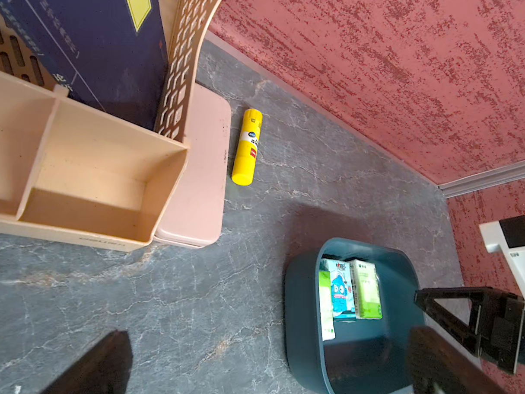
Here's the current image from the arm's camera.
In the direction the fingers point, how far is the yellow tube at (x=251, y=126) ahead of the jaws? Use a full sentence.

Only counting the approach direction, the yellow tube at (x=251, y=126) is forward of the fingertip plane by 29.7 centimetres.

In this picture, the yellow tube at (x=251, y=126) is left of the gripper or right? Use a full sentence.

The yellow tube at (x=251, y=126) is positioned to the gripper's left.

